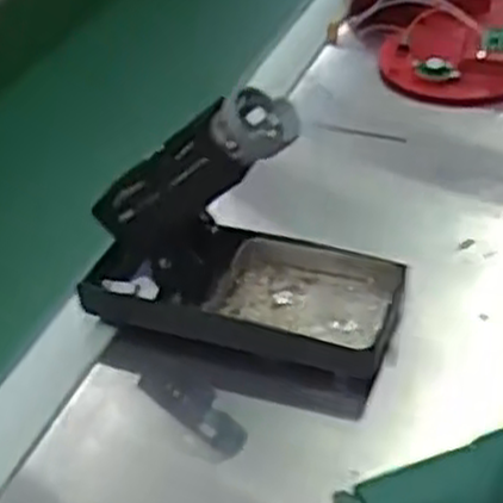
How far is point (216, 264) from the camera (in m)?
0.452
